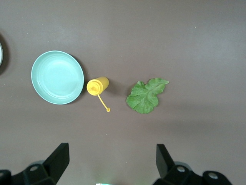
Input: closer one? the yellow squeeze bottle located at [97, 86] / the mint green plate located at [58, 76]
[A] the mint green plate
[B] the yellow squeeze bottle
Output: B
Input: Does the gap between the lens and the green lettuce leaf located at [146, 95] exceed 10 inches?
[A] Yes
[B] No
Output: A
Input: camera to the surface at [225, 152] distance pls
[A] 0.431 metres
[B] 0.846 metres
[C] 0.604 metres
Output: C
